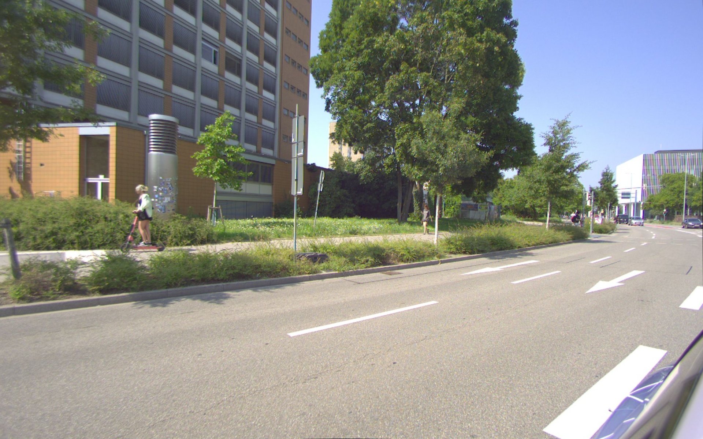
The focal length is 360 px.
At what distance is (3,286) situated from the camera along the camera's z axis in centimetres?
583

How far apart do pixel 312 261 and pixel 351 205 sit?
966 inches

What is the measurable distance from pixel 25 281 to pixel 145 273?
1.62 metres

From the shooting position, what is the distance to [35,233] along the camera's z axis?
33.2 ft

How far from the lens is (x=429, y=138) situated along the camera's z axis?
12.9 metres

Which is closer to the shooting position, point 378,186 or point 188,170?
point 188,170

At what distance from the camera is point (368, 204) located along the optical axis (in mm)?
36385

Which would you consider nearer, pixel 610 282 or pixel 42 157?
pixel 610 282

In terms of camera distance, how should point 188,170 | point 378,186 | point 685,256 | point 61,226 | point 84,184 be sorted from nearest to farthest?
point 61,226 < point 685,256 < point 84,184 < point 188,170 < point 378,186

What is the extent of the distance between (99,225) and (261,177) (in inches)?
657

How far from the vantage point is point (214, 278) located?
7.57 metres

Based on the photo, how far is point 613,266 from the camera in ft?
35.2

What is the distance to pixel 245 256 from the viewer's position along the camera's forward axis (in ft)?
25.6

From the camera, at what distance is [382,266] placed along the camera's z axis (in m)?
9.84

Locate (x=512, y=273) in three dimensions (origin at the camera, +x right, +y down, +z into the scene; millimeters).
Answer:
(4370, 1460, 9562)

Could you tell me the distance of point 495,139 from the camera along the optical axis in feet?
80.6

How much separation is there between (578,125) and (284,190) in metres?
19.6

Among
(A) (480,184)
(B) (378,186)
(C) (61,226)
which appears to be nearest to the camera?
(C) (61,226)

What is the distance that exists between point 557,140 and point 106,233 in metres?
22.0

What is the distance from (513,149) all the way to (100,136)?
2458 cm

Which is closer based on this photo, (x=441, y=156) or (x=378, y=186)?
(x=441, y=156)

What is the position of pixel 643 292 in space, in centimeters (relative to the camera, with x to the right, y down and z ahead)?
(586, 148, 718)

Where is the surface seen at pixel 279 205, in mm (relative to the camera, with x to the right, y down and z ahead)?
(-5199, -776, 28207)
